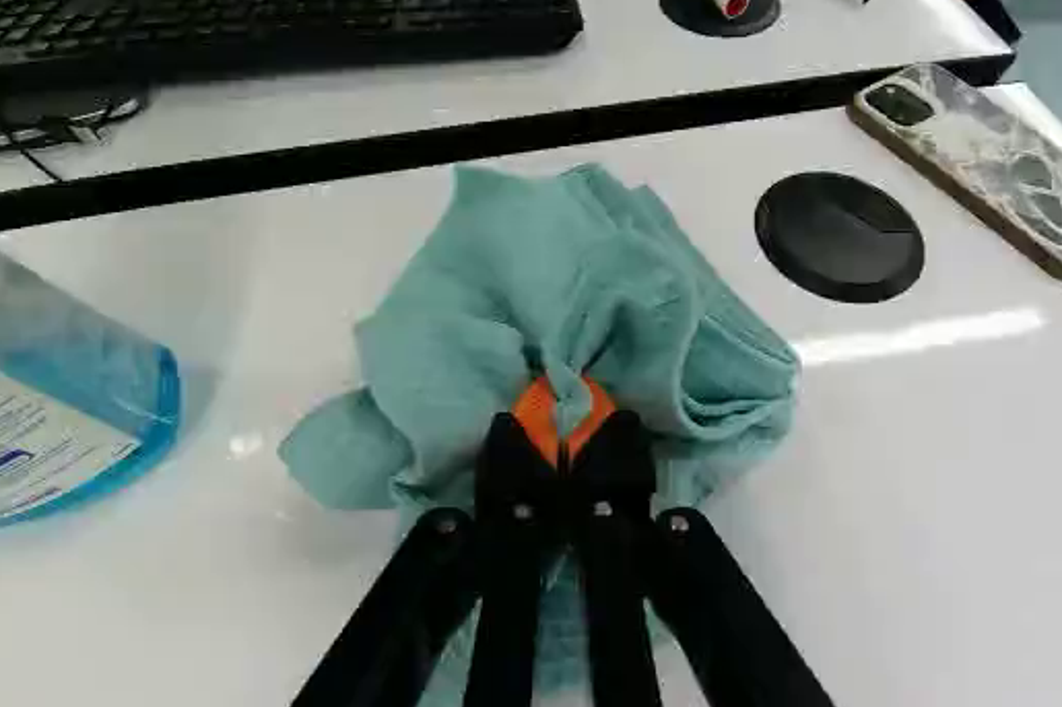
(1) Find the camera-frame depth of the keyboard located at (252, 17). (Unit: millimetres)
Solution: approx. 315 millimetres
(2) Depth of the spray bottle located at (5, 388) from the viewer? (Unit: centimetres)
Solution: approx. 14.7 centimetres
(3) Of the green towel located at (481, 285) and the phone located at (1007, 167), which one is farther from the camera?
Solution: the phone
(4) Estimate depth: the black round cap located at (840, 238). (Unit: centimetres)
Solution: approx. 26.9 centimetres
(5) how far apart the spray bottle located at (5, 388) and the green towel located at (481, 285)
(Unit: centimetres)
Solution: approx. 15.0 centimetres
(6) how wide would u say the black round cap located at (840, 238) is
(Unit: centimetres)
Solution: approx. 9.1 centimetres
